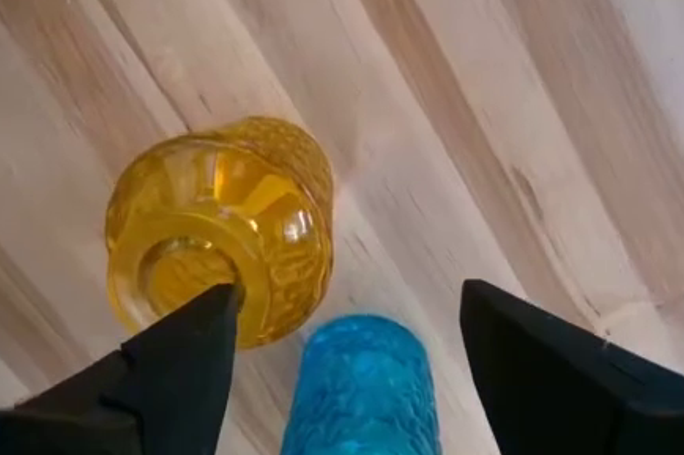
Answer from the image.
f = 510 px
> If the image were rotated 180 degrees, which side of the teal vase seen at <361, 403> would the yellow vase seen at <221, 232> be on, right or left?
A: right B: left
A
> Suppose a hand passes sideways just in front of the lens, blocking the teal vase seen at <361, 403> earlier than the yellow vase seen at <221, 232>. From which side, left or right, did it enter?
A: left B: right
B
